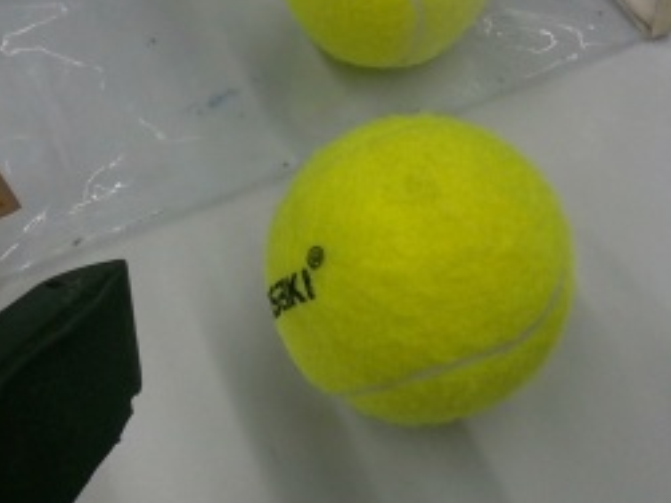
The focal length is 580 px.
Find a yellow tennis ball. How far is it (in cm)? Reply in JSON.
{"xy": [418, 274], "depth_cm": 9.7}
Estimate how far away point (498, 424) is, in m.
0.146
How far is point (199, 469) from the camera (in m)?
0.138
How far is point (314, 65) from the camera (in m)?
0.198
